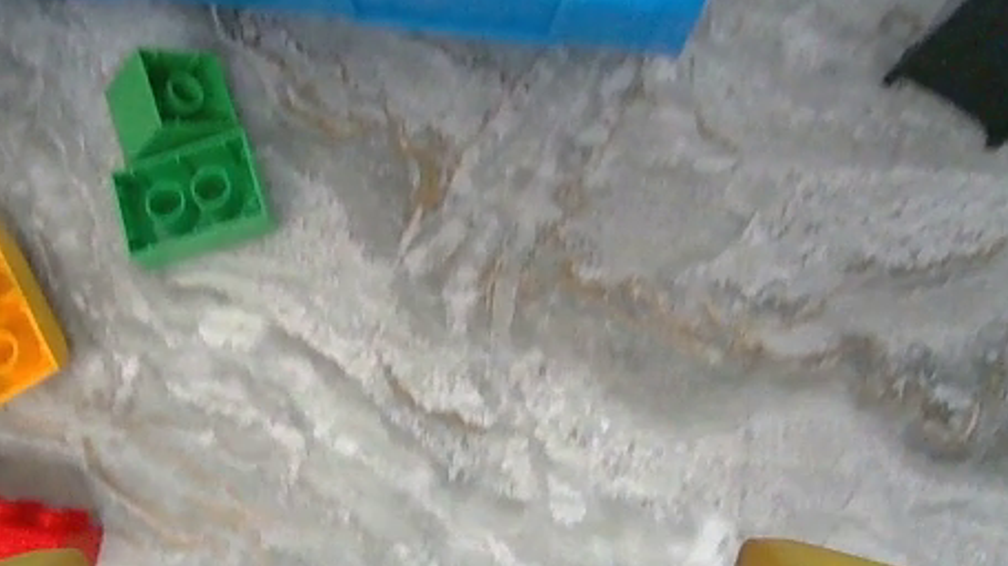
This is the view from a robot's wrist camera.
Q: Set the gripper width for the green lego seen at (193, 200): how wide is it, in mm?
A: 46
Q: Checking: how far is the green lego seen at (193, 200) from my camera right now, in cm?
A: 28.9
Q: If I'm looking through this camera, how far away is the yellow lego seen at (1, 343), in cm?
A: 28.1
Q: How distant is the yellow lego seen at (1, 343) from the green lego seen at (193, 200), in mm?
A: 78
